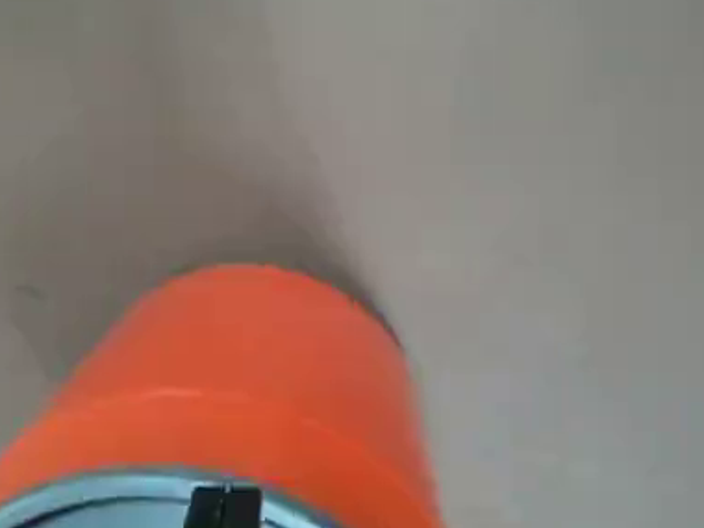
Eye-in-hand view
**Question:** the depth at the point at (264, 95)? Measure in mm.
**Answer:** 352

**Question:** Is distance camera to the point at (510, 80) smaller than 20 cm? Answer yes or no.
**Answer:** No

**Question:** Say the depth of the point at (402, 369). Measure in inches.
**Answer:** 13.5

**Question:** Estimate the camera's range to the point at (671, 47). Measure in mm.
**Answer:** 355

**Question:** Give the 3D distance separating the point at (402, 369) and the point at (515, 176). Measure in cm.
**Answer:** 11.0

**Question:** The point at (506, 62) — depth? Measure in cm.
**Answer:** 35.3

